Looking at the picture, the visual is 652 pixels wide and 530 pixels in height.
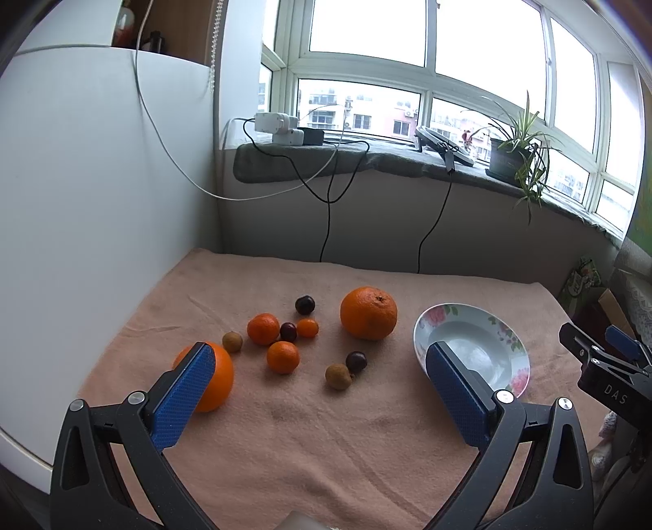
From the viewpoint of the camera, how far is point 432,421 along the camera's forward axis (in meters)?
0.213

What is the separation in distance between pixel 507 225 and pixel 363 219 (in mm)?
404

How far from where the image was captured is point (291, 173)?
0.513 metres

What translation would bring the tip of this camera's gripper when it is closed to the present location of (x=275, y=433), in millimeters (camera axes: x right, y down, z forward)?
(-44, 123, 73)

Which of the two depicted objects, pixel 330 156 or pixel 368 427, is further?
pixel 330 156

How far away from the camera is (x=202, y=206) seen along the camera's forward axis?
1.623ft

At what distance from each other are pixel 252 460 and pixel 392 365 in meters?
0.195

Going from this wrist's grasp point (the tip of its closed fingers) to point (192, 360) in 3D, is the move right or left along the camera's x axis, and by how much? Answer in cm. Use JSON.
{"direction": "left", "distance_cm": 5.3}

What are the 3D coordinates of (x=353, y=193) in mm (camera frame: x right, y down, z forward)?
(69, -170, 523)

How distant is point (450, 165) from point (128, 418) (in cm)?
62.4

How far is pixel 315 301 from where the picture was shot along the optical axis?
37.7cm

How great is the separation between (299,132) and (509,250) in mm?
635

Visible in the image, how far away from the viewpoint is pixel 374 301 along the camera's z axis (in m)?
0.301

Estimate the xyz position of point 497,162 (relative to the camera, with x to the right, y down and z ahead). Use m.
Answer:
(0.498, -0.306, 0.528)

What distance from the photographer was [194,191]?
0.453 meters

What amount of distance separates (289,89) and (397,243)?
3.276ft

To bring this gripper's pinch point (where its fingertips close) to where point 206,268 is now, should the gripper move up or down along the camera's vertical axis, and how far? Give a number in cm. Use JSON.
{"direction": "up", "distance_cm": 4.0}

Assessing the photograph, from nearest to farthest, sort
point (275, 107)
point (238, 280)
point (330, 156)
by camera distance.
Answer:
point (238, 280) → point (330, 156) → point (275, 107)

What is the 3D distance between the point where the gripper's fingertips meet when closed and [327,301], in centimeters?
24.8

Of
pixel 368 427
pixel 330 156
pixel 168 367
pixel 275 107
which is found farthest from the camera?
pixel 275 107

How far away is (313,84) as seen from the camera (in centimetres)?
102.6

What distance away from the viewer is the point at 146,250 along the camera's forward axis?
32.6cm

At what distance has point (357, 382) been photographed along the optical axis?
0.264m

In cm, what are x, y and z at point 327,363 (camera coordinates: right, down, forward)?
(0.7, 11.0, 28.6)

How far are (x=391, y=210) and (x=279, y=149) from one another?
282 millimetres

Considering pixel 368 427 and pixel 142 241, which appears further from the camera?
pixel 142 241

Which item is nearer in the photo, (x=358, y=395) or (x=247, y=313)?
(x=358, y=395)
